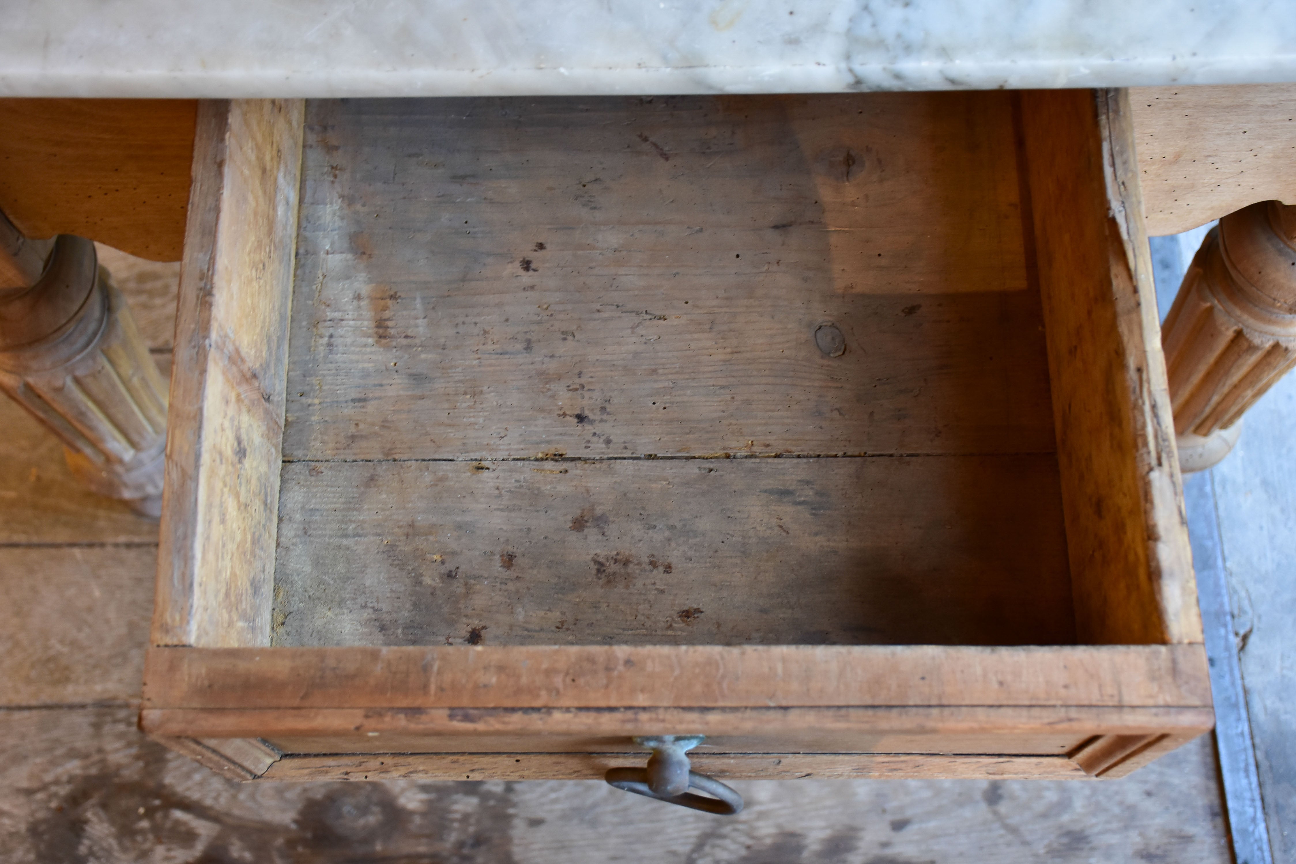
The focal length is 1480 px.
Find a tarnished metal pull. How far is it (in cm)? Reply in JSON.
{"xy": [675, 777], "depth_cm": 56.6}
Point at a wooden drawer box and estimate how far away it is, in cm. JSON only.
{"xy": [670, 441], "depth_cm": 66.1}
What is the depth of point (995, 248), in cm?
68.2
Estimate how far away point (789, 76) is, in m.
0.560
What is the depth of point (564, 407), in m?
0.667
